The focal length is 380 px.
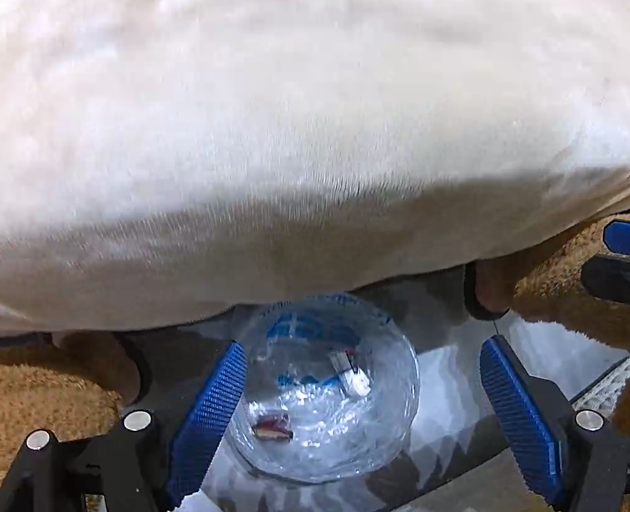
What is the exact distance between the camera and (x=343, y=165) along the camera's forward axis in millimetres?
184

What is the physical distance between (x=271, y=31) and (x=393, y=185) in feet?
0.352

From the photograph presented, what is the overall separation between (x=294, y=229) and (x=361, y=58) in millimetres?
101

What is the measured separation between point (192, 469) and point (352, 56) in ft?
0.656

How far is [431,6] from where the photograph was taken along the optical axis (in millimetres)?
208

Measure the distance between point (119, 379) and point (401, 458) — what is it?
44.9 cm

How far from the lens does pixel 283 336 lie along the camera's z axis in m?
0.587

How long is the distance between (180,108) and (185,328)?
1.516 ft

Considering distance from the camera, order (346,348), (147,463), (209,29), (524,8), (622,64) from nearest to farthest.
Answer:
(147,463), (209,29), (524,8), (622,64), (346,348)

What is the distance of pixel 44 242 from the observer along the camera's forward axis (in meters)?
0.149

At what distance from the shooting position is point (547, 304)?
39.1cm

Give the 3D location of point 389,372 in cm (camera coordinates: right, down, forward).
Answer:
(10.3, 16.6, 52.1)

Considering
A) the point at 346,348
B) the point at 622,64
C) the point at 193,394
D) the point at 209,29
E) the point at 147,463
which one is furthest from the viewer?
the point at 346,348

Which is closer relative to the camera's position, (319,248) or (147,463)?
(147,463)

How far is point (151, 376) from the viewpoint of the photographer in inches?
20.76

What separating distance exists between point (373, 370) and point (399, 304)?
0.142 meters

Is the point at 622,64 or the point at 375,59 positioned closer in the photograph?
the point at 375,59

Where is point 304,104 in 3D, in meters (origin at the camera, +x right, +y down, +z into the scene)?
(-0.006, -0.074, 0.179)

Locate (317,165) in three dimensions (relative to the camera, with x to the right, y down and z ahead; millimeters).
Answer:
(1, -43, 181)

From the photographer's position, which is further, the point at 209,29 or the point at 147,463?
the point at 209,29

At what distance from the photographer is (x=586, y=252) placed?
0.350 metres

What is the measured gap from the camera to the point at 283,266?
24.1cm

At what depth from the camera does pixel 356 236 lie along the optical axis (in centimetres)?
23.0
